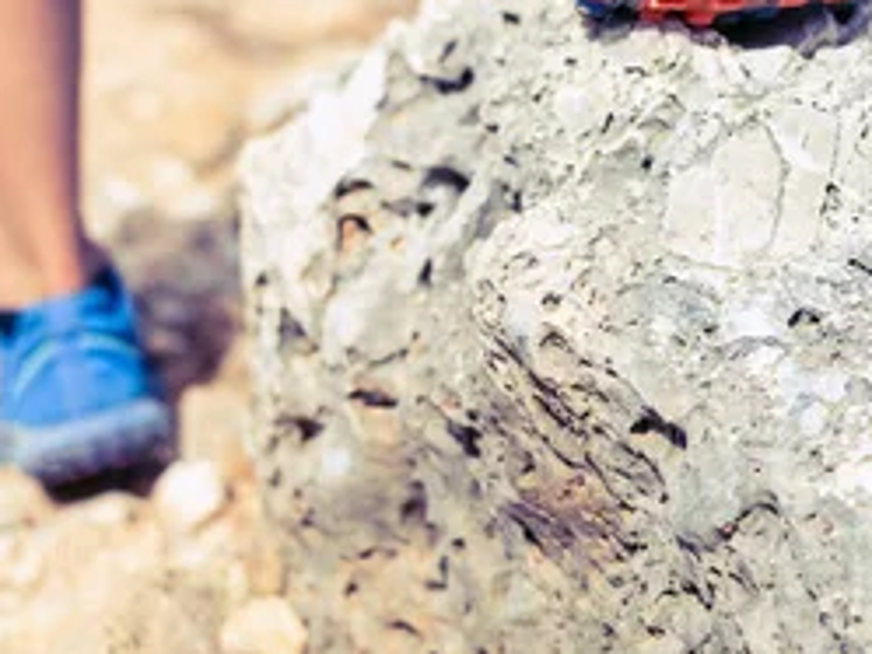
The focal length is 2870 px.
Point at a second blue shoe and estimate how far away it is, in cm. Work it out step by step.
Position in the image: (75, 389)
Edge pixels: (71, 295), (78, 480)
Apparent span = √((78 - 71)² + (480 - 295)²) = 185 px
Real span ≈ 9.0 cm
Distance from the camera = focal length × real span / apparent span = 2870 × 9.0 / 185 = 139.6 cm
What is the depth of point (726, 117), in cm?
109.5
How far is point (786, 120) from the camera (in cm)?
109.1
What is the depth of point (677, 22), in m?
1.122
